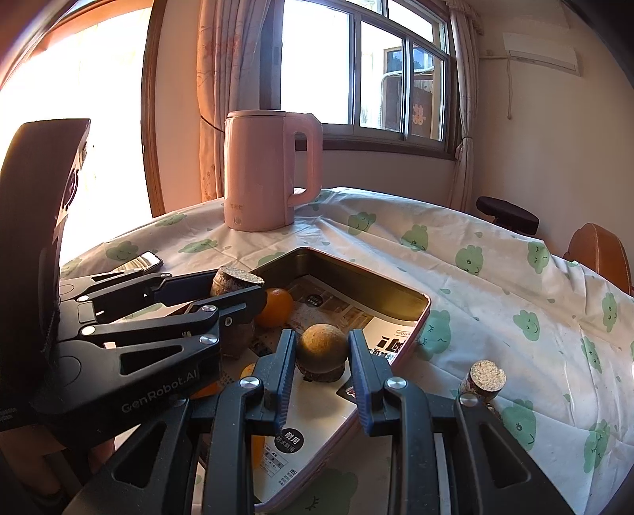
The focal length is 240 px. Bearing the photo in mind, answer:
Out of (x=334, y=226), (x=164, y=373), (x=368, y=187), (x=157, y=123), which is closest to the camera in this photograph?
(x=164, y=373)

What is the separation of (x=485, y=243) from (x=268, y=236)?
349mm

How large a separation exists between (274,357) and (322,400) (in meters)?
0.085

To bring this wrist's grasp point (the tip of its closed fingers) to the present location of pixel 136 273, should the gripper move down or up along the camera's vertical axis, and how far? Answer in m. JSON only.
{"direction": "up", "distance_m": 0.036}

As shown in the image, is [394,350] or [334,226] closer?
[394,350]

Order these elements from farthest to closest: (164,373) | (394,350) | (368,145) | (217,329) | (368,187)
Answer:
1. (368,187)
2. (368,145)
3. (394,350)
4. (217,329)
5. (164,373)

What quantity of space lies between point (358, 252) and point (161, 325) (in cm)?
28.4

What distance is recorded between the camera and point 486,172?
180.9cm

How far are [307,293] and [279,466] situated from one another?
0.578 feet

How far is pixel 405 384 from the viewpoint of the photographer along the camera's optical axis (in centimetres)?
7.5

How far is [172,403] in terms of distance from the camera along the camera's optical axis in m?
0.061

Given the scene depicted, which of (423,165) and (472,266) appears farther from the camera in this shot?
(423,165)

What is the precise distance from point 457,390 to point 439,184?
6.933ft

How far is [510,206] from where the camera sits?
153.2 cm

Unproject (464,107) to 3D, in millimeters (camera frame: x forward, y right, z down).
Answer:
(1463, 1259, -1441)

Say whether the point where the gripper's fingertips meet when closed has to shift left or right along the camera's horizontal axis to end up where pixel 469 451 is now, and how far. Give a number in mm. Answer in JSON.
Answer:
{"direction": "right", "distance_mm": 39}

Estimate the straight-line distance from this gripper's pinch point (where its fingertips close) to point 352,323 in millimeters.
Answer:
102

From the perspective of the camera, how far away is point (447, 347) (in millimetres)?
195

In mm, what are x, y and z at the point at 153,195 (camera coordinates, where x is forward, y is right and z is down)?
(840, -720, -337)

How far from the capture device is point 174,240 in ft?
1.243

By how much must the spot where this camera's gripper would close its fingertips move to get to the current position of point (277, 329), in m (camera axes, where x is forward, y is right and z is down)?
(0.086, -0.039, 0.015)

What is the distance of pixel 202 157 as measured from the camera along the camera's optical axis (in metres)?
0.841

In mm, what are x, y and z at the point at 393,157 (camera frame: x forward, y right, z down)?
(1460, 500, -784)

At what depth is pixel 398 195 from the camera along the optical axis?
164.5 centimetres

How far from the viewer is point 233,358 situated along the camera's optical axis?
184 mm

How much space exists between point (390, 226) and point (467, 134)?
2.070 metres

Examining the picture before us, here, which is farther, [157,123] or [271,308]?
[157,123]
